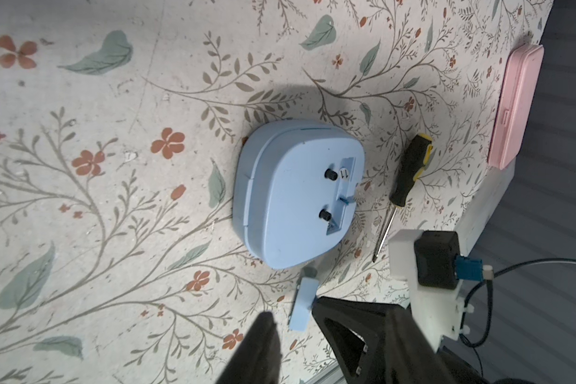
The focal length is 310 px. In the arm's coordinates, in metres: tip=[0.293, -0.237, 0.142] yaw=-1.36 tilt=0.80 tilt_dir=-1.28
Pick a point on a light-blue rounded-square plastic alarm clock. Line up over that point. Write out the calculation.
Light-blue rounded-square plastic alarm clock: at (300, 166)
Spot straight below the gripper: (169, 180)
Error right in the image ≈ 0.062 m
Error up in the image ≈ 0.000 m
Image right, in the arm's axes = (cos(yaw), sin(yaw)) = (cos(-1.36), sin(-1.36)) = (0.209, -0.978)
Image up, in the arm's axes = (-sin(yaw), cos(yaw)) = (0.978, 0.209)
Move = error right × image right + error up × image up = 0.062 × (0.209, -0.978) + 0.000 × (0.978, 0.209) = (0.013, -0.061) m
New position = tip + move = (0.293, -0.237) + (0.013, -0.061) = (0.306, -0.298) m
Distance to move = √(0.013² + (-0.061)²) = 0.062 m
Lined up before the move (within 0.02 m)? 0.062 ≥ 0.02, so no
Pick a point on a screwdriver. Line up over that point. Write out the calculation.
Screwdriver: at (415, 160)
Spot straight below the gripper: (169, 180)
Error right in the image ≈ 0.237 m
Error up in the image ≈ -0.061 m, ignoring height (the point only appears above the landing spot because of the viewpoint)
Image right, in the arm's axes = (cos(yaw), sin(yaw)) = (cos(-1.36), sin(-1.36)) = (0.209, -0.978)
Image up, in the arm's axes = (-sin(yaw), cos(yaw)) = (0.978, 0.209)
Move = error right × image right + error up × image up = 0.237 × (0.209, -0.978) + (-0.061) × (0.978, 0.209) = (-0.010, -0.245) m
New position = tip + move = (0.293, -0.237) + (-0.010, -0.245) = (0.283, -0.482) m
Distance to move = √((-0.010)² + (-0.245)²) = 0.245 m
Lined up before the move (within 0.02 m)? 0.245 ≥ 0.02, so no
